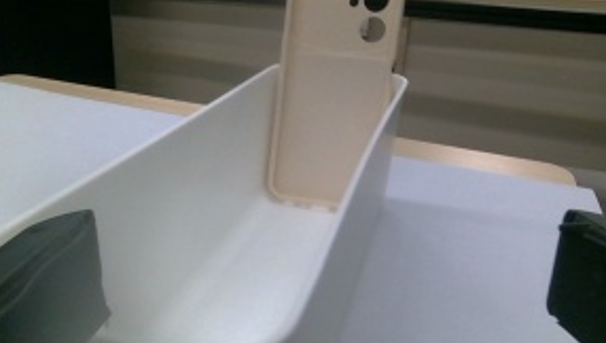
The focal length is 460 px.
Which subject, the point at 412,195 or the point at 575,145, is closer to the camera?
the point at 412,195

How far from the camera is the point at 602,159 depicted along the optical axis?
143.4 centimetres

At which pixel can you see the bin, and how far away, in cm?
(153, 185), 20.7 cm

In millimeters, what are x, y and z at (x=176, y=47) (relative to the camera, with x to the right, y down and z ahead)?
(-462, -452, 1685)

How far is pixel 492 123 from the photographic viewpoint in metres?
1.486

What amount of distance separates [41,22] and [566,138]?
166.1 centimetres

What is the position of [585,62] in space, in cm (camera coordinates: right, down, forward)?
(79.7, -30.7, 134.4)

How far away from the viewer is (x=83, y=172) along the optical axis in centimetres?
37.9

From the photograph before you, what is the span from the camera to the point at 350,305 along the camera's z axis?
0.846 feet

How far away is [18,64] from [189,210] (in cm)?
160.5

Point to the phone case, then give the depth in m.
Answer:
(333, 77), 0.337 m

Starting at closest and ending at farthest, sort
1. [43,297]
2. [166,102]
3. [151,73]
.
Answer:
[43,297]
[166,102]
[151,73]

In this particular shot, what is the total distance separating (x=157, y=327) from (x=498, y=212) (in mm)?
258

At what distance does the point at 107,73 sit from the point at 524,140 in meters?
1.324

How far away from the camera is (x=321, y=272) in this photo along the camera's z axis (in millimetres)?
114

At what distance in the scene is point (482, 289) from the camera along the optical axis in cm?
27.6

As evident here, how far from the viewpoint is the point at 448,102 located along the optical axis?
1500 millimetres

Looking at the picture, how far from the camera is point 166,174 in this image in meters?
0.216

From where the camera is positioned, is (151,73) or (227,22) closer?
(227,22)
